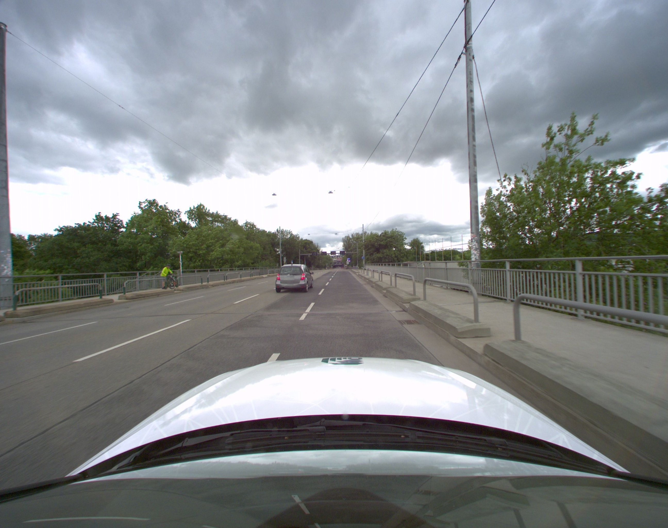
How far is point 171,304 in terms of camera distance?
10.6 m

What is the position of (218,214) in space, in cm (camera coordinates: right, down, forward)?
(-2704, -1067, 5624)

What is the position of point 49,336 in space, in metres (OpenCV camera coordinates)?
(-6.97, 1.74, 6.02)

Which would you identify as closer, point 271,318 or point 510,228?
point 271,318

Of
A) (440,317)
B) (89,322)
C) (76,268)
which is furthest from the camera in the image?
(76,268)

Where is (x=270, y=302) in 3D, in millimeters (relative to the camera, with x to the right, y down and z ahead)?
(-2777, 1600, 10244)

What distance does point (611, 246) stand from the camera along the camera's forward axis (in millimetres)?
9129

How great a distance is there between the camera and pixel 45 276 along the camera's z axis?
1178cm

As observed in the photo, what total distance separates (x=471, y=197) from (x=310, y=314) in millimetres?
8033

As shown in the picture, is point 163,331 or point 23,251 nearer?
point 163,331

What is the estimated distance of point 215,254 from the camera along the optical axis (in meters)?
33.4

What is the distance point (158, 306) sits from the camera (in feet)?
33.5

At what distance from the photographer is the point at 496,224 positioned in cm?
1080

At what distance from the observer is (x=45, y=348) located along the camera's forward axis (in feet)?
16.1

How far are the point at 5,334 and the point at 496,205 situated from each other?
53.8 ft

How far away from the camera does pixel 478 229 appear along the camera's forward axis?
12.1 meters

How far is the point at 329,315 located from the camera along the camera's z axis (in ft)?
24.5

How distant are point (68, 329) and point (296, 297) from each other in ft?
23.9

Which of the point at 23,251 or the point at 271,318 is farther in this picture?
the point at 23,251

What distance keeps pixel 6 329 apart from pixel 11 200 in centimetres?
748

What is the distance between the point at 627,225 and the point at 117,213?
188 feet

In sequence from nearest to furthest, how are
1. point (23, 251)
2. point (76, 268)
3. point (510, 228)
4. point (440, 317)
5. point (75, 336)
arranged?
point (440, 317), point (75, 336), point (510, 228), point (76, 268), point (23, 251)

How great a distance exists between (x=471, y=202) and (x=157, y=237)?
47.8 metres
